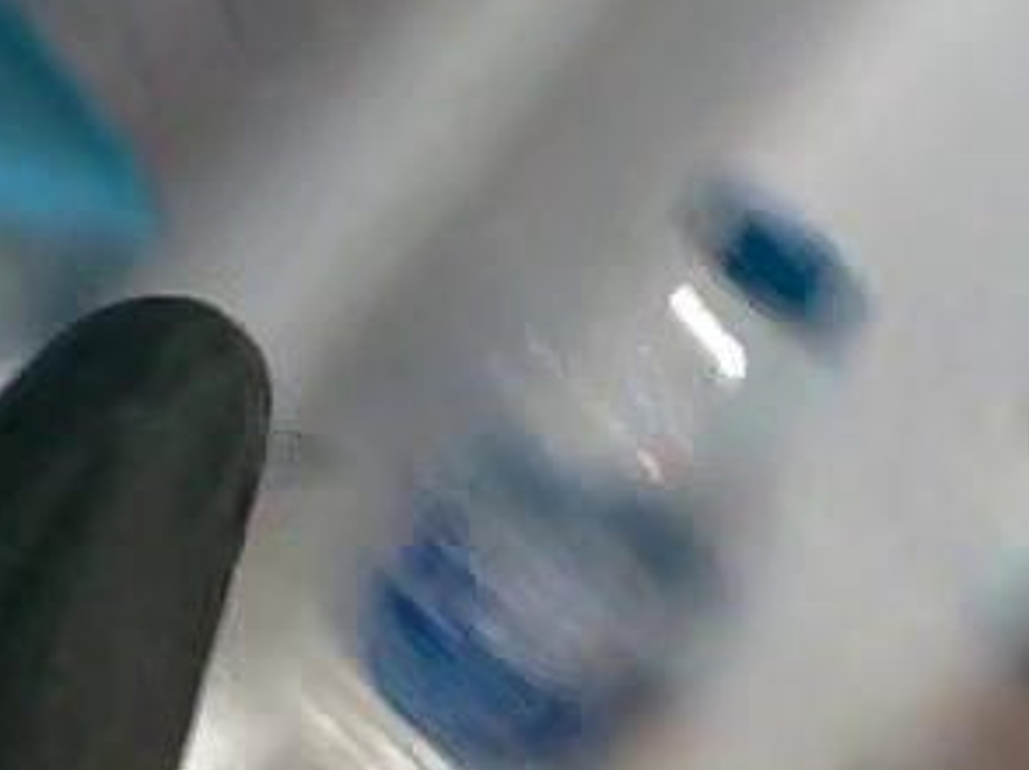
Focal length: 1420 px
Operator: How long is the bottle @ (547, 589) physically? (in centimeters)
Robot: 12
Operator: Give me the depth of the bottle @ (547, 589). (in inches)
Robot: 11
